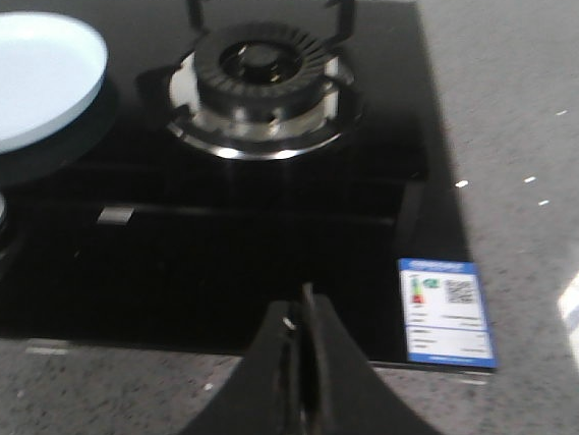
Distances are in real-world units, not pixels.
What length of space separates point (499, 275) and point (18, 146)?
347 millimetres

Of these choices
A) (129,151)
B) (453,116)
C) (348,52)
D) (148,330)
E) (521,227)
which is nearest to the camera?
(148,330)

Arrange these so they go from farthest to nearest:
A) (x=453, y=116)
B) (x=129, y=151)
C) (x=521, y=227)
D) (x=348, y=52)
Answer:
1. (x=348, y=52)
2. (x=453, y=116)
3. (x=129, y=151)
4. (x=521, y=227)

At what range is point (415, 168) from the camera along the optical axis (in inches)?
14.40

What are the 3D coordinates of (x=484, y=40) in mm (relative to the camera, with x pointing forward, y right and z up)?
(493, 193, 175)

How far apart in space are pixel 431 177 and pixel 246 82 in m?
0.160

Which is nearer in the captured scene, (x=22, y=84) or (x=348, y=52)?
(x=22, y=84)

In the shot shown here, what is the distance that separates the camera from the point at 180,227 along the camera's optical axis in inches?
12.99

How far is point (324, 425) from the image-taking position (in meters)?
0.069

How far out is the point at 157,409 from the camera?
26.4cm

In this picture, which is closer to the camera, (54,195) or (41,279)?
(41,279)

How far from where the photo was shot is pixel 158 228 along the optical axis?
329mm

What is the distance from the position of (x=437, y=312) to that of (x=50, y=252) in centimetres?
23.8

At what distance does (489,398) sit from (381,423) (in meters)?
0.230

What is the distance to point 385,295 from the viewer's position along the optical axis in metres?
0.298

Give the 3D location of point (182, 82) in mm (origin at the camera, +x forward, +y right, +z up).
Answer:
(414, -89, 112)

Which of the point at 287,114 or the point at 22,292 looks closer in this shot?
the point at 22,292

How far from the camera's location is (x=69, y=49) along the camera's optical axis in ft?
1.448

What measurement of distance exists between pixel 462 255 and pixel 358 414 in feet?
0.868

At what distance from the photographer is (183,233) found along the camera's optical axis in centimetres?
32.6

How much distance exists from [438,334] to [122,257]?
0.194m

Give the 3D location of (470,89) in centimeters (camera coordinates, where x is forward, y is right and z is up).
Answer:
(44.0, 15.9, 11.3)

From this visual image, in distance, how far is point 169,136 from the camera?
38.4 centimetres
